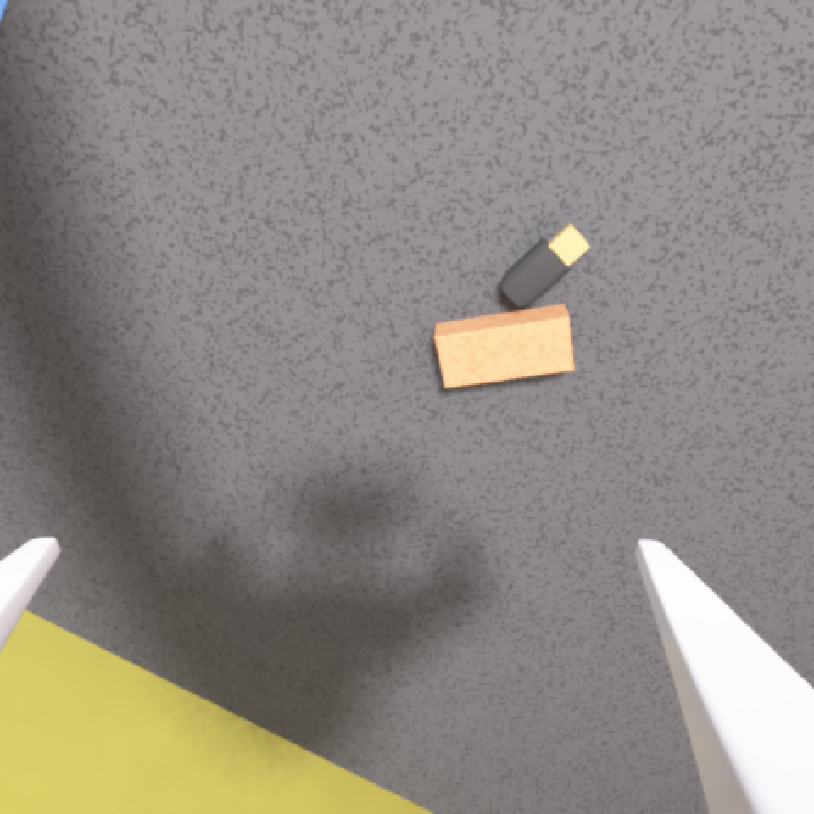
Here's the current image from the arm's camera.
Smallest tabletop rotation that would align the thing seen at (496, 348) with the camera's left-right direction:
12 degrees
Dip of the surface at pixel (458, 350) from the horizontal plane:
0 degrees
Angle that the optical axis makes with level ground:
59 degrees
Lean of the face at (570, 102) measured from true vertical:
90 degrees
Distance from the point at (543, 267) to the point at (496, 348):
43 millimeters
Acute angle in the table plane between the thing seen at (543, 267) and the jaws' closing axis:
46 degrees
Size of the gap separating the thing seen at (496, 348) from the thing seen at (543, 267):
5 millimeters
